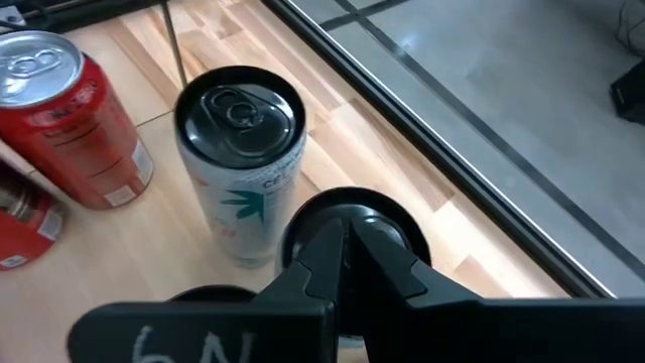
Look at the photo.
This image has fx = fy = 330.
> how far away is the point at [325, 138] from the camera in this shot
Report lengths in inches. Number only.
15.1
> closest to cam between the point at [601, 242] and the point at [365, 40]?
point at [601, 242]
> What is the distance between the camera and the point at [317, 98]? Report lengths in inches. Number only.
16.3
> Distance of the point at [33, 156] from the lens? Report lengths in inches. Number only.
7.3
